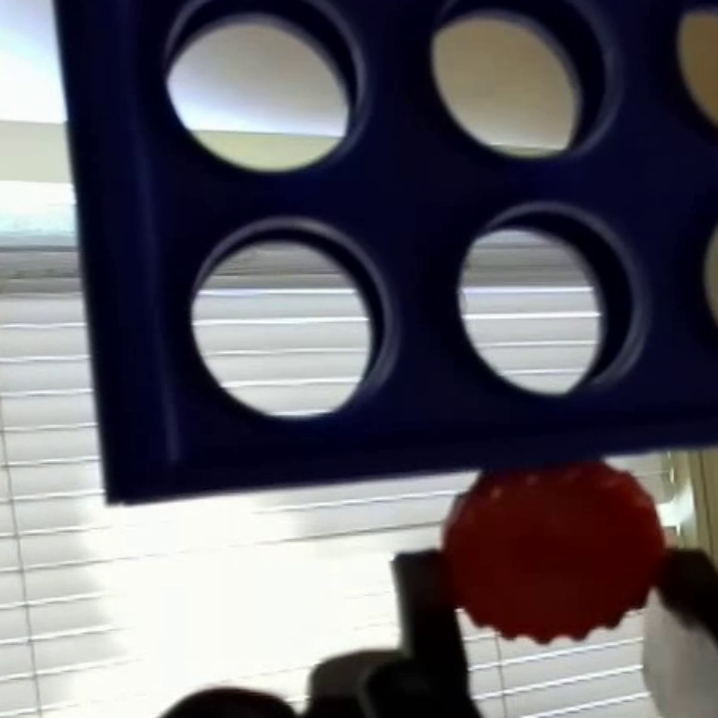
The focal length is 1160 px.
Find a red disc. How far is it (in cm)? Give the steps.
Location: (553, 530)
Edges: (445, 564), (662, 542)
Apparent size = √((662 − 445)² + (564 − 542)²) = 218 px
Real size ≈ 3.0 cm
Depth = focal length × real size / apparent size = 1160 × 3.0 / 218 = 16.0 cm
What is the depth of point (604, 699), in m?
0.863
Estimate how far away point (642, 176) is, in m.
0.166
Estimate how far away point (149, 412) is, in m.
0.151
